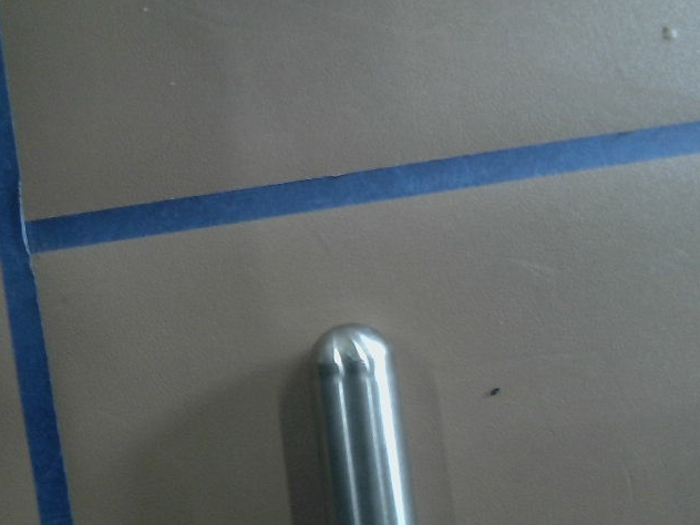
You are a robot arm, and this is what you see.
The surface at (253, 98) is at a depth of 156 mm.
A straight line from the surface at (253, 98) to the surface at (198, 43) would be 23 mm long.
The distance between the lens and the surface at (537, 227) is 156 mm.
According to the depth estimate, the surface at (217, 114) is 156 mm from the camera.
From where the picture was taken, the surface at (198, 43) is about 156 mm away.
